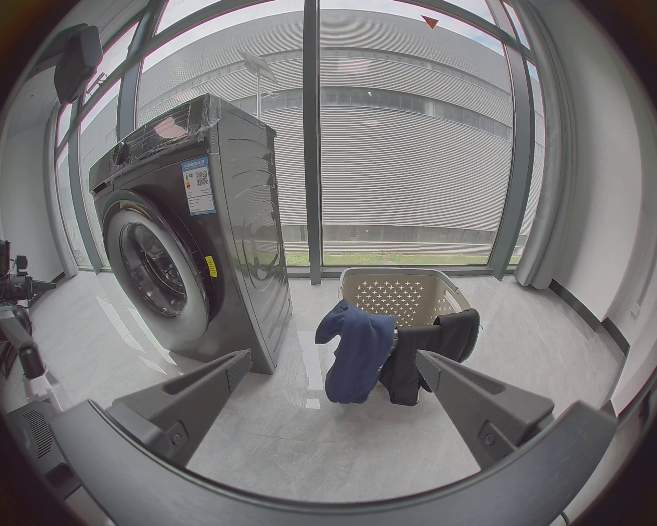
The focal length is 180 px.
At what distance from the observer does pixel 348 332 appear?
372 millimetres

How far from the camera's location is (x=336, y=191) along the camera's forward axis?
3.368 feet

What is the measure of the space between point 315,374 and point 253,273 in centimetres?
44.1

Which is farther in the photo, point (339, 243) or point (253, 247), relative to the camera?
point (339, 243)

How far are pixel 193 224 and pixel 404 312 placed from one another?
0.744m

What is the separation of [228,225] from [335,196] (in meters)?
0.813

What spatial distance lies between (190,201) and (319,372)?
669mm

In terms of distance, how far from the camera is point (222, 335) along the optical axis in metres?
0.477

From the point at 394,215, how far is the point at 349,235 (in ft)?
1.034

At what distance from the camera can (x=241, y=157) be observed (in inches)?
14.14

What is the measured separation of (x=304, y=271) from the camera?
3.940 ft

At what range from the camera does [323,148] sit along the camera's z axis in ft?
2.993

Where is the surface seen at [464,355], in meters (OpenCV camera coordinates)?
(0.396, 0.270, 0.407)

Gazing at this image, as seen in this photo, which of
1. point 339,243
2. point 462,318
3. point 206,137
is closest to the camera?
point 206,137

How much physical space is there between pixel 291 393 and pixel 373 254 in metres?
0.965

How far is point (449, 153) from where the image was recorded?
0.882m

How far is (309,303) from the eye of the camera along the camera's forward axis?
979 millimetres

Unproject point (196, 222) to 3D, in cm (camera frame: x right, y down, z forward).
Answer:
(-27.4, -8.3, 31.3)

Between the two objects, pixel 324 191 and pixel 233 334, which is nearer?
pixel 233 334

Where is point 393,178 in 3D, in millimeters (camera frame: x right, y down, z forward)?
(388, -509, 980)

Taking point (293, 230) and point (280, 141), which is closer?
point (280, 141)

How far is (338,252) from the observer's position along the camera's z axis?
3.995ft

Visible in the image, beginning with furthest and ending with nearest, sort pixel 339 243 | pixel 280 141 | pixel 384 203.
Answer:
pixel 339 243 > pixel 384 203 > pixel 280 141
